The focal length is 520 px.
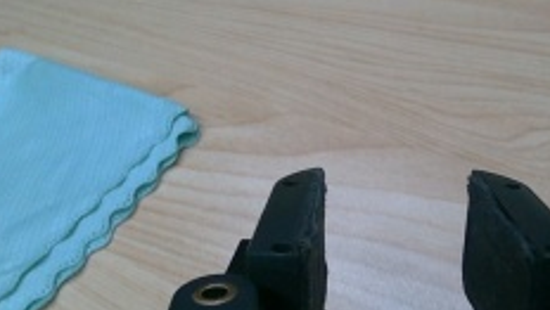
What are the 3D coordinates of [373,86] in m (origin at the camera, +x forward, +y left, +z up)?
(0.221, -0.043, 0.029)

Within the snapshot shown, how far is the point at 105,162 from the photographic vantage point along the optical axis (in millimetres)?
226

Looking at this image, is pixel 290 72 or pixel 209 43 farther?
pixel 209 43

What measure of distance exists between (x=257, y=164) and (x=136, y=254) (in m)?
0.055

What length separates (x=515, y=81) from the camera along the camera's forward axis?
203 mm

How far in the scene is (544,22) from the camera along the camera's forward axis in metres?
0.225

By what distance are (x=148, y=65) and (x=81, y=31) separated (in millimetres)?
60

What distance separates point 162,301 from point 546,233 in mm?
134

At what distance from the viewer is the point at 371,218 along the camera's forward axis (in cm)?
17.5

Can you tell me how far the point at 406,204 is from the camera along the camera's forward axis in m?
0.175

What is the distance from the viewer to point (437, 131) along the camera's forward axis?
0.639 feet

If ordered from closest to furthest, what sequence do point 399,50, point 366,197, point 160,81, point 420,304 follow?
point 420,304
point 366,197
point 399,50
point 160,81

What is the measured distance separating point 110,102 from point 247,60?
0.214 ft

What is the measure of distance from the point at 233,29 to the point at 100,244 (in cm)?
13.2

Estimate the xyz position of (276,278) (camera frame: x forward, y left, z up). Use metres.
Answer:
(0.072, 0.000, -0.017)

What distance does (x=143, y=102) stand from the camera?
243mm

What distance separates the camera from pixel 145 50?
0.278 meters

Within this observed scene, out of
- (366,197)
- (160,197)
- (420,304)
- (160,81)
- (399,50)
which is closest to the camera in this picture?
(420,304)

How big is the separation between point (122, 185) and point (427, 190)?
118 mm

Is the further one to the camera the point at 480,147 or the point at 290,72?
the point at 290,72

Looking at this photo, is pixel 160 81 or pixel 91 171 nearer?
pixel 91 171

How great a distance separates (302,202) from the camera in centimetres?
8.5

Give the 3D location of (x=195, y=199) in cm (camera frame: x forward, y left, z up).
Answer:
(20.0, 2.9, -1.7)
